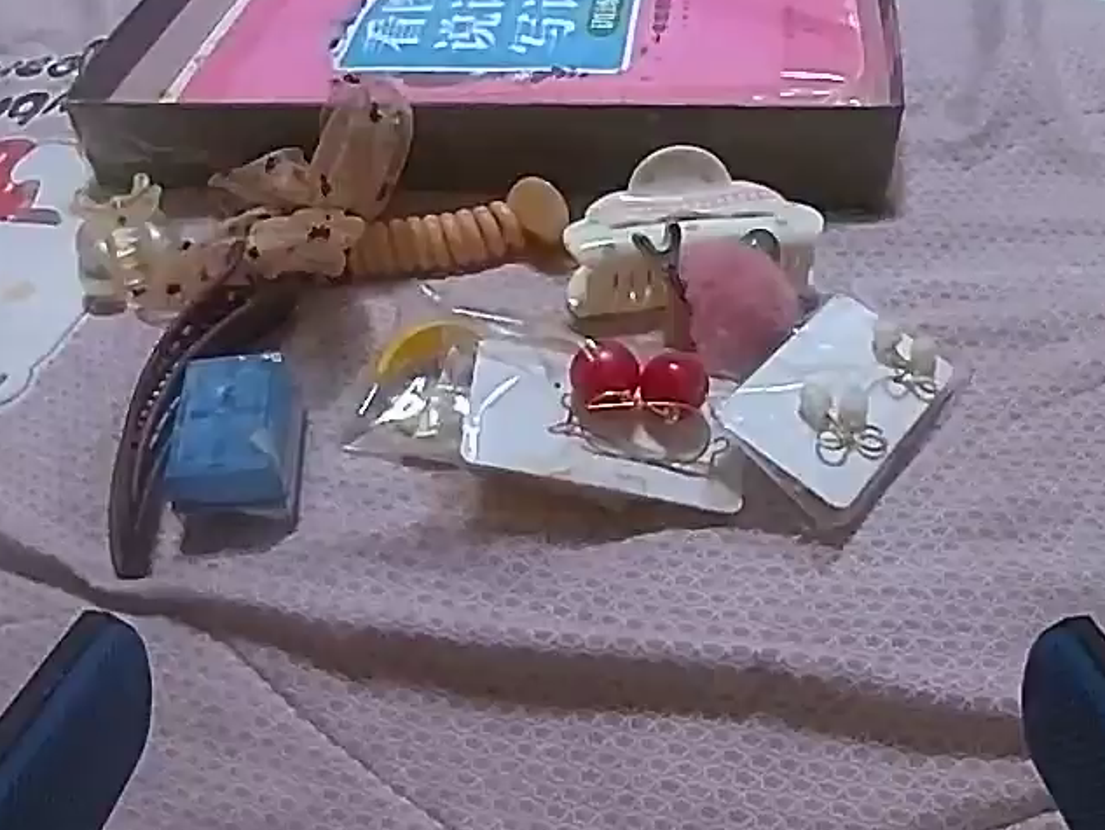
For a grab at the centre of this view, which way would the grab be too far relative to the pink pompom, left or right?
Answer: Left
If I nudge the pink book away from the pink pompom, which way does it travel in the photo, left or right?
Answer: Left
If pixel size alone were used to judge real size, would that method underestimate or overestimate the pink pompom relative to the pink book?
Answer: Overestimate
Flicking between left and right images of a stereo camera here, which would appear to jump more: the pink pompom or the pink book?
Answer: The pink pompom
